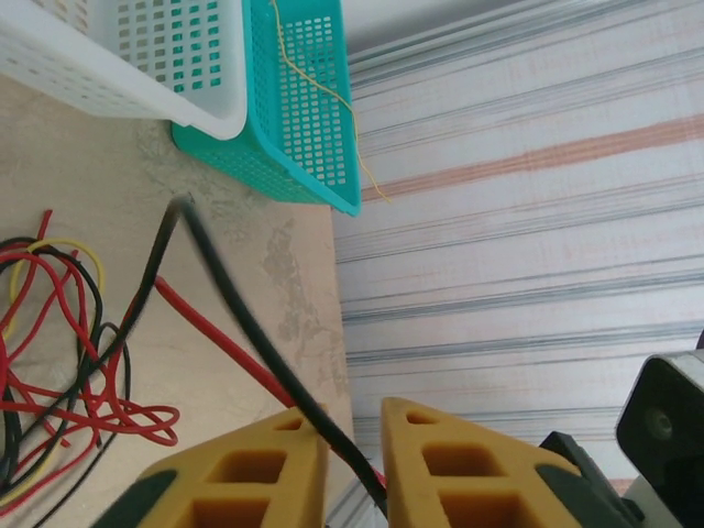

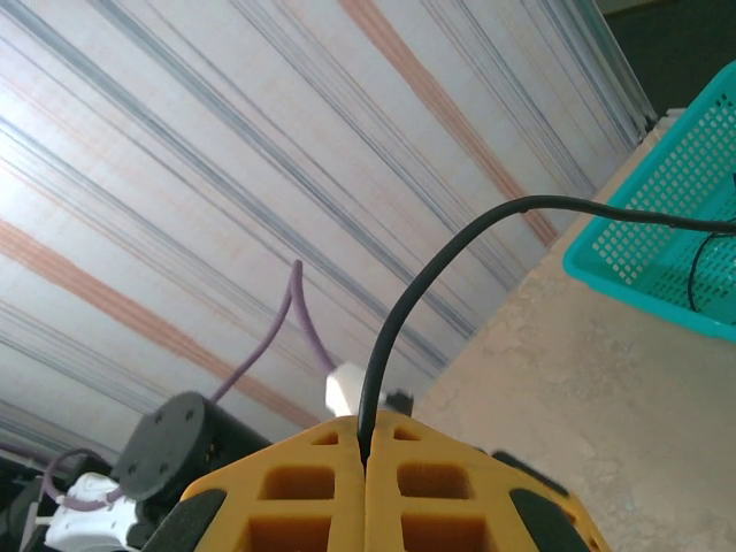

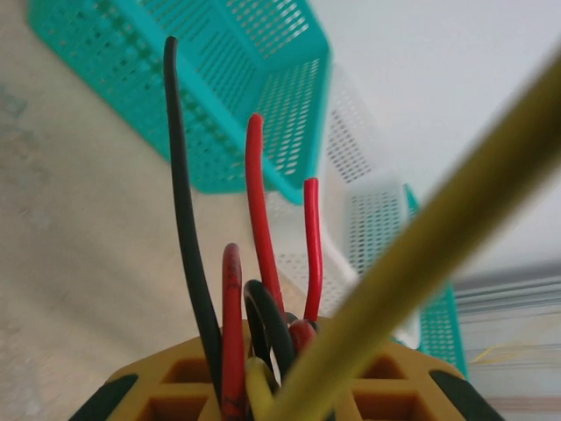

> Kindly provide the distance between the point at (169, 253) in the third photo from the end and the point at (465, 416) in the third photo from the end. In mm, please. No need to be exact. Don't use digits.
five hundred fifty-eight millimetres
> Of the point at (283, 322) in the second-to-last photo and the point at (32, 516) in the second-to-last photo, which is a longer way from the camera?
the point at (283, 322) in the second-to-last photo
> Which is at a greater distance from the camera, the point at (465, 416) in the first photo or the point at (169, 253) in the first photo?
the point at (465, 416) in the first photo
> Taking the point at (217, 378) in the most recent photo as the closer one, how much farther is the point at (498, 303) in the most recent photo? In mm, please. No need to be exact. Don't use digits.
seven hundred ninety-seven millimetres
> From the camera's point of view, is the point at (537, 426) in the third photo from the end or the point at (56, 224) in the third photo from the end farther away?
the point at (537, 426) in the third photo from the end
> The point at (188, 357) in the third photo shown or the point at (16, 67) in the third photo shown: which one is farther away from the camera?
the point at (16, 67) in the third photo shown
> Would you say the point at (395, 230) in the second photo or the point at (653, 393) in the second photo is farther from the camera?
the point at (395, 230) in the second photo
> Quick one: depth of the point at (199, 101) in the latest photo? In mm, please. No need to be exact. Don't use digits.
two hundred eleven millimetres
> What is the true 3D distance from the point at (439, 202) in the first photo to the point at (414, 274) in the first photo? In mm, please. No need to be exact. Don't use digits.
one hundred thirty-five millimetres
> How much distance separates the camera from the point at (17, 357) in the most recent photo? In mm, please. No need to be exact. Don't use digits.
one hundred eighty-two millimetres
